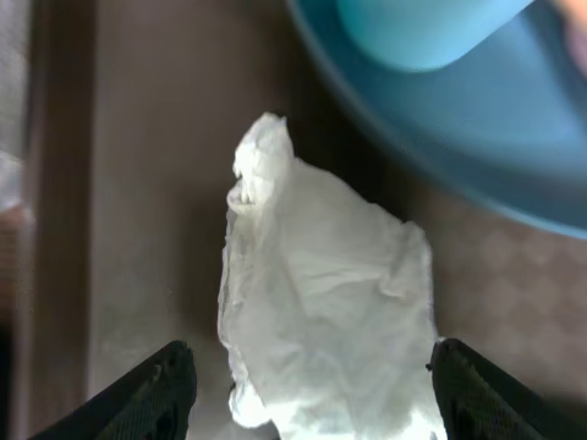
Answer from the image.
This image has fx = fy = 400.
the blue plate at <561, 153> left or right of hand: right
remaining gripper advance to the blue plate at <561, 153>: 8 cm
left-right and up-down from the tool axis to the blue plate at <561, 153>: right by 10 cm, then up by 3 cm
